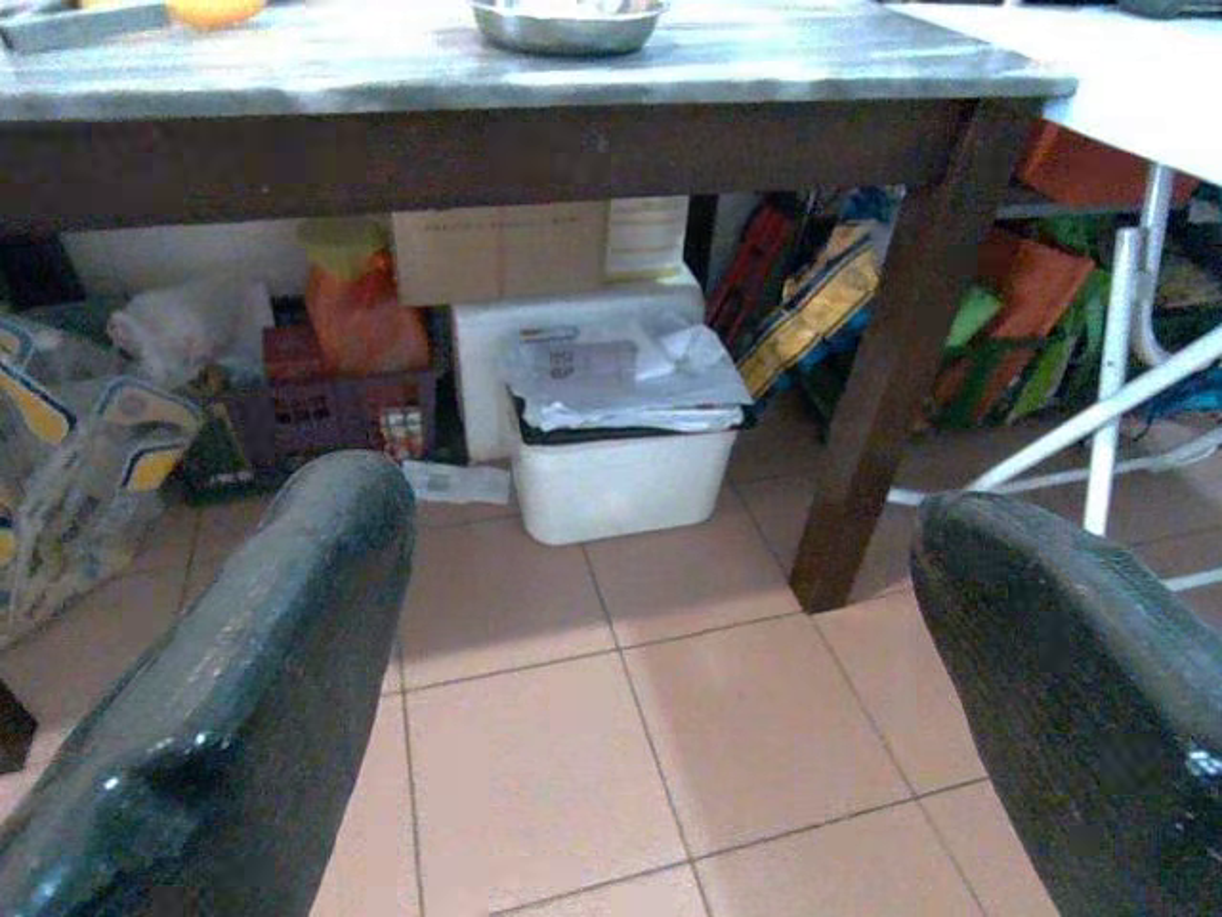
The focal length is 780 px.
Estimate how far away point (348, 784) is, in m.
0.080
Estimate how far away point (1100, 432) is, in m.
0.863
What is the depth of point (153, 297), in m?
1.023
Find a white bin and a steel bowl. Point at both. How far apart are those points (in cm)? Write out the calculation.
White bin: at (583, 491), depth ~ 106.1 cm
Steel bowl: at (562, 33), depth ~ 53.9 cm
Difference in the image plane ~ 33.9 cm
Depth difference = 106.1 - 53.9 = 52.2 cm
Total distance = sqrt(difference in the image plane**2 + depth difference**2) = sqrt(33.9**2 + 52.2**2) = 62.2 cm
